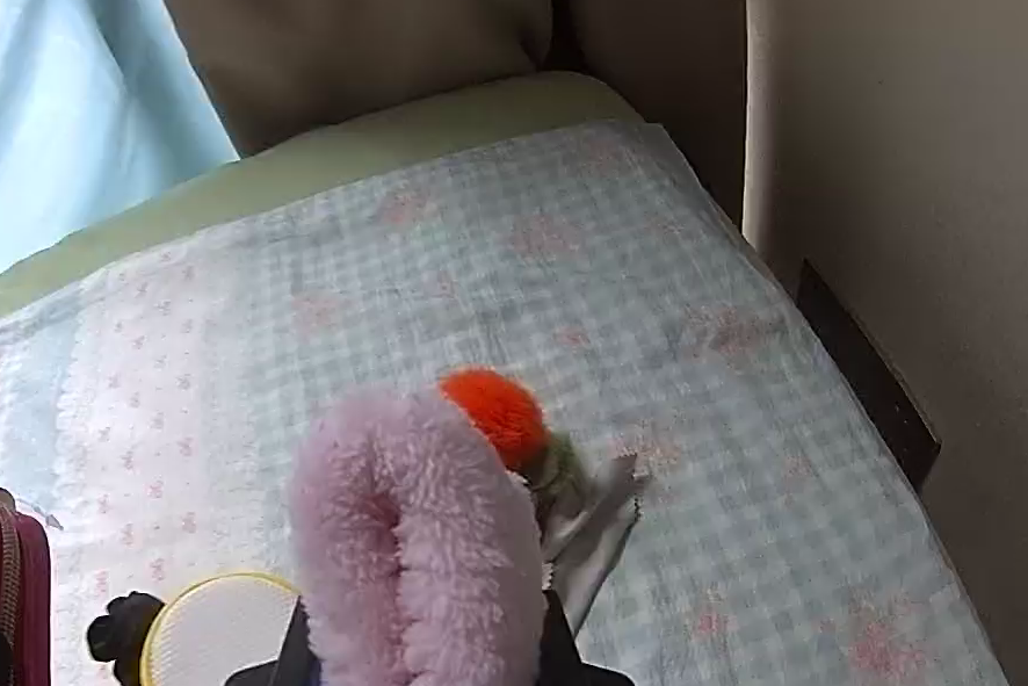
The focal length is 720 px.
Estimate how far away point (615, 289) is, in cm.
46.2
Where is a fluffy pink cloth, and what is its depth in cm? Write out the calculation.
Location: (411, 521)
Opposite edges: (321, 664), (536, 650)
Size in pixels = √((536 − 321)² + (664 − 650)²) = 215 px
Physical size ≈ 2.9 cm
Distance from the camera = focal length × physical size / size in pixels = 720 × 2.9 / 215 = 9.7 cm
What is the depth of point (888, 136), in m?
0.45
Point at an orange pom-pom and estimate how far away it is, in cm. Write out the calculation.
Location: (501, 406)
Opposite edges: (465, 368), (540, 454)
Size in pixels = √((540 − 465)² + (454 − 368)²) = 114 px
Physical size ≈ 6.1 cm
Distance from the camera = focal length × physical size / size in pixels = 720 × 6.1 / 114 = 38.5 cm
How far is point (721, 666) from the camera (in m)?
0.31
